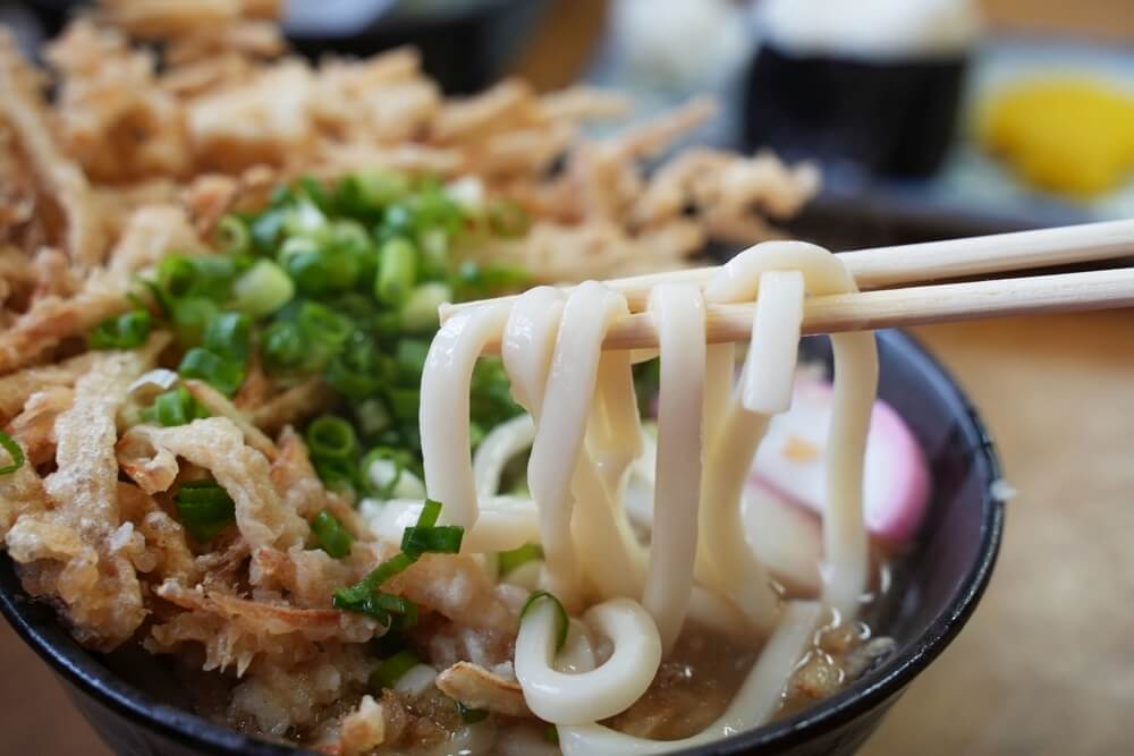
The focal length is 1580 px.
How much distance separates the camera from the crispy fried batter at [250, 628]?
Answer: 27.8cm.
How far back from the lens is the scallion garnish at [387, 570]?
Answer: 28.6cm.
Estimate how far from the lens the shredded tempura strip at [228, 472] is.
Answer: 29.0cm.
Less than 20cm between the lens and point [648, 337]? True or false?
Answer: False.
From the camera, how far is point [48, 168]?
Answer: 37.1cm.
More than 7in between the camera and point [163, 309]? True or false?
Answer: True.
